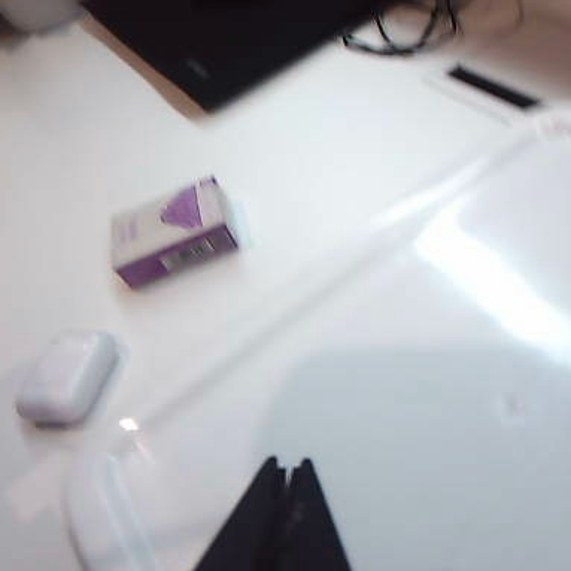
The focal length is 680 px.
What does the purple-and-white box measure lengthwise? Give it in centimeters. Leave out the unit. 7.9
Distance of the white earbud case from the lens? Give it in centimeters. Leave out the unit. 37.1
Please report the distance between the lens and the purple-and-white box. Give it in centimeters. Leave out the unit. 42.5
